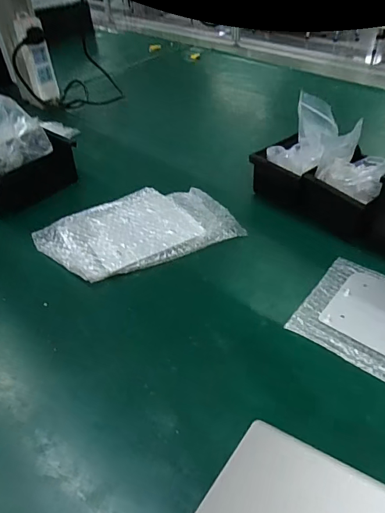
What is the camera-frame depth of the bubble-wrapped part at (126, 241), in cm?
63.5
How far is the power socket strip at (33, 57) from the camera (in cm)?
95.1
